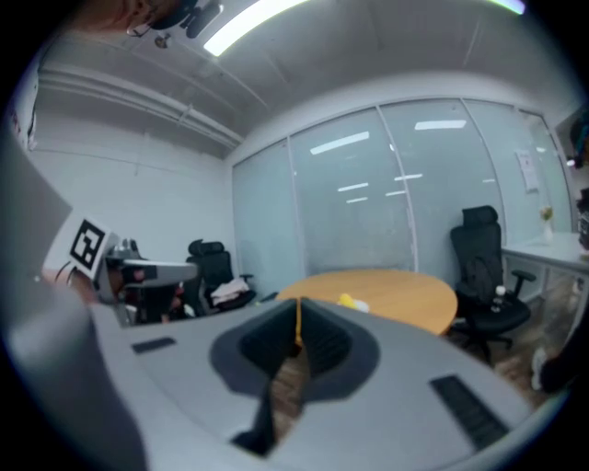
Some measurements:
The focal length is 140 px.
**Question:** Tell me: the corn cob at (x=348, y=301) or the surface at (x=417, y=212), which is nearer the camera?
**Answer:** corn cob at (x=348, y=301)

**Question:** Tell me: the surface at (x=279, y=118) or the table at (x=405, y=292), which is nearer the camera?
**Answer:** table at (x=405, y=292)

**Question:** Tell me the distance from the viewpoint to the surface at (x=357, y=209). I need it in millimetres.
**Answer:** 1199

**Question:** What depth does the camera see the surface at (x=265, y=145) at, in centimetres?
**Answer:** 167

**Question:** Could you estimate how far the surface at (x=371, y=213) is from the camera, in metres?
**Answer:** 1.14

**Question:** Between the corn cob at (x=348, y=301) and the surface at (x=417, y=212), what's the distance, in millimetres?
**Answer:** 1005

